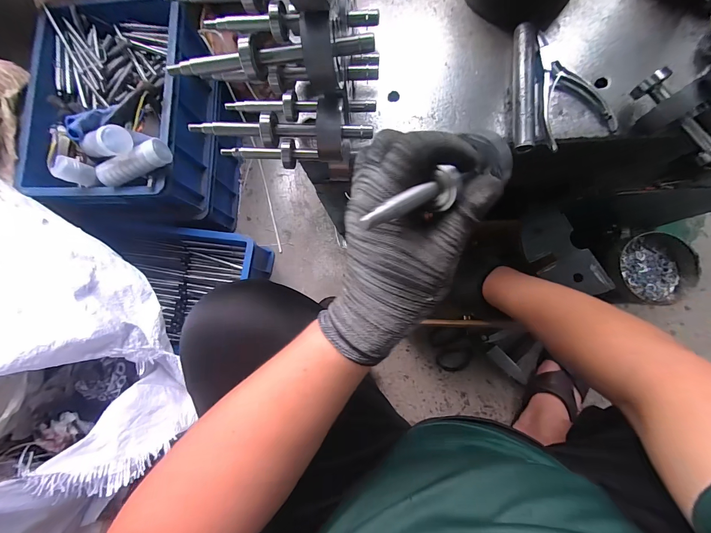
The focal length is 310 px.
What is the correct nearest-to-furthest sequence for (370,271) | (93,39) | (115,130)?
(370,271), (115,130), (93,39)

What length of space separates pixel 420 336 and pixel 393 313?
58.3 cm

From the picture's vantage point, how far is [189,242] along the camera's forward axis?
0.745 metres

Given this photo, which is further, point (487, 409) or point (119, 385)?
point (487, 409)

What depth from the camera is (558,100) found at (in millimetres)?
345

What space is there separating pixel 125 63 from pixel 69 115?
217 millimetres

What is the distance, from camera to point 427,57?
14.35 inches

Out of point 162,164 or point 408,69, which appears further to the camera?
point 162,164

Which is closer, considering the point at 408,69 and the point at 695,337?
the point at 408,69

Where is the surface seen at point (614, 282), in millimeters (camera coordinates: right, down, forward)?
(455, 28, 545)

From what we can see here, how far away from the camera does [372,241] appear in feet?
0.631

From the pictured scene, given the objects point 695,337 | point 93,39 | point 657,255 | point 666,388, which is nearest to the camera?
point 666,388

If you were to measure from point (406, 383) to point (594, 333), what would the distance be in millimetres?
504

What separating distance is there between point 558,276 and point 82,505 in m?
0.848

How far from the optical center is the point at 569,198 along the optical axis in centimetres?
53.8

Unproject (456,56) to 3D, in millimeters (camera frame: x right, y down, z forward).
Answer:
(118, -243, 361)

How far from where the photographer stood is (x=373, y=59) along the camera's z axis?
0.334m

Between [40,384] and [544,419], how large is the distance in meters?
0.856

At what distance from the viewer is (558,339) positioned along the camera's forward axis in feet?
1.166

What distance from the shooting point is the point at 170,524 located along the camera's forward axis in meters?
0.219

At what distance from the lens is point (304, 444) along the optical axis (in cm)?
24.6

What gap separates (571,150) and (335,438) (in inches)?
21.95

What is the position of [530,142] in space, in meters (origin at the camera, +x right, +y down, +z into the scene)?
(0.178, -0.126, 0.317)
